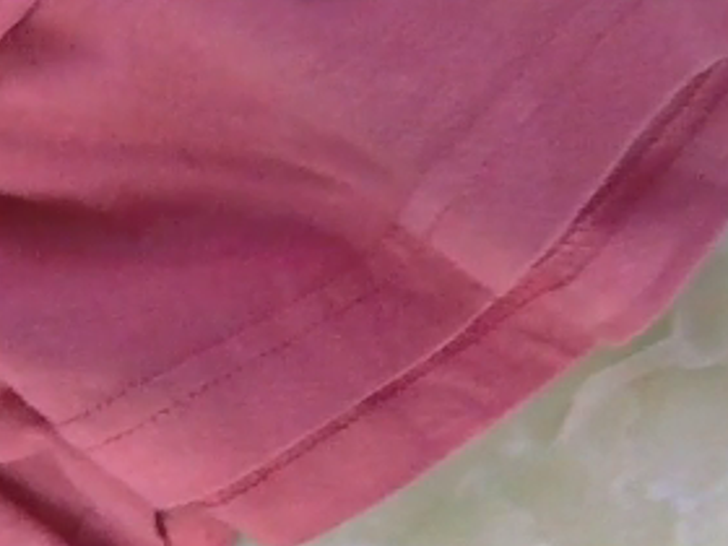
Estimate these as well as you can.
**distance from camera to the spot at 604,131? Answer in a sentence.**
The distance between the lens and the spot at 604,131 is 165 mm.

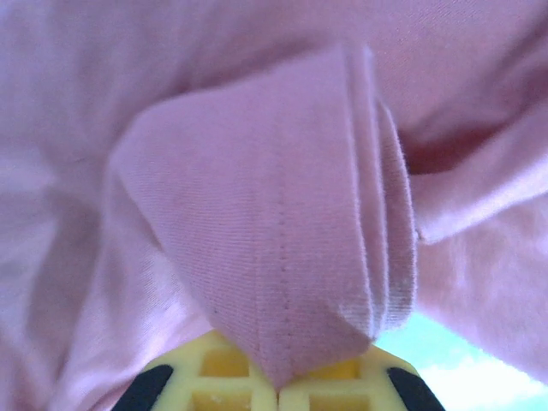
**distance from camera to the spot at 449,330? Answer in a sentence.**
The distance between the lens and the spot at 449,330 is 123 mm.

